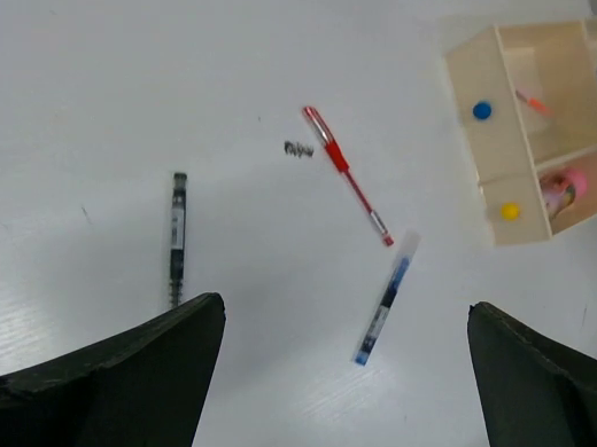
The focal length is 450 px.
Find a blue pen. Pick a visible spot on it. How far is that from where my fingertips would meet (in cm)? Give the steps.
Where the fingertips would meet: at (343, 307), depth ~ 14.9 cm
Blue pen: at (411, 241), depth ~ 45.7 cm
Forward = object depth - fingertip depth = 45.7 - 14.9 = 30.8 cm
Right of the fingertips ~ 5.6 cm
Down from the fingertips ~ -3.3 cm
Total distance = sqrt(forward**2 + right**2 + down**2) = sqrt(30.8**2 + 5.6**2 + (-3.3)**2) = 31.5 cm
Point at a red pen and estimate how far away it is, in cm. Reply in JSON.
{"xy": [332, 149], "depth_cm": 40.8}
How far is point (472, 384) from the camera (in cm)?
49.0
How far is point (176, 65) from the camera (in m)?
0.345
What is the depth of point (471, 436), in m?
0.486
